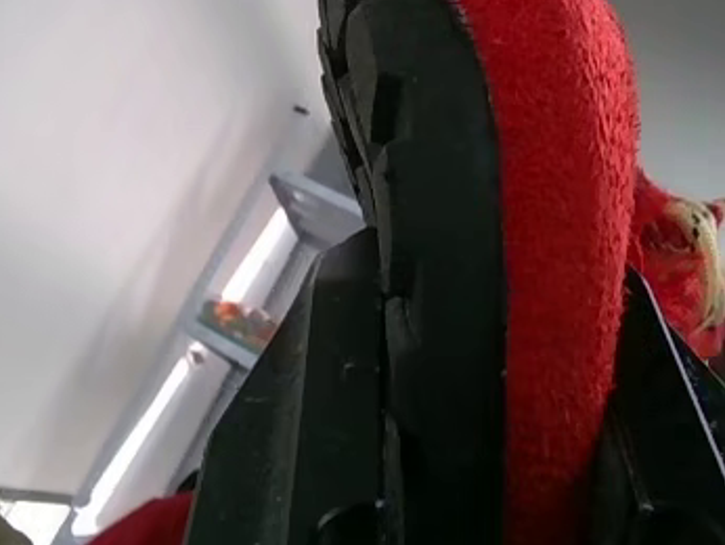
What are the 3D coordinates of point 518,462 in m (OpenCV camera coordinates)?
(0.012, 0.015, 0.067)

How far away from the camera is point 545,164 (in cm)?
6.5

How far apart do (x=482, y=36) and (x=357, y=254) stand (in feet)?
0.079

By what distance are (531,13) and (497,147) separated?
13 millimetres

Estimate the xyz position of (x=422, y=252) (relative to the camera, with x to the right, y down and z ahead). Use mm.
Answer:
(5, -2, 66)

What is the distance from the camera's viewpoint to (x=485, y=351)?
0.215 ft

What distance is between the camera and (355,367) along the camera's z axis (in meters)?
0.067

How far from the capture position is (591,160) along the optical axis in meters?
0.065

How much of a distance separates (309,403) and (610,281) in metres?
0.025

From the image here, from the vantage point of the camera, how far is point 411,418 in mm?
66

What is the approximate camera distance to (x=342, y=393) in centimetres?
6.5

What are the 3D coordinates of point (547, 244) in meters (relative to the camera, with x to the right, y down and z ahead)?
(0.015, -0.002, 0.065)

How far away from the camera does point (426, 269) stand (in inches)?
2.60

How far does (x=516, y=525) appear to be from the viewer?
0.225 feet

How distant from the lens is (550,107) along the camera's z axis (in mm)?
66

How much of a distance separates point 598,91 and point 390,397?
1.18 inches

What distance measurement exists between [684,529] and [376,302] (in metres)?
0.030
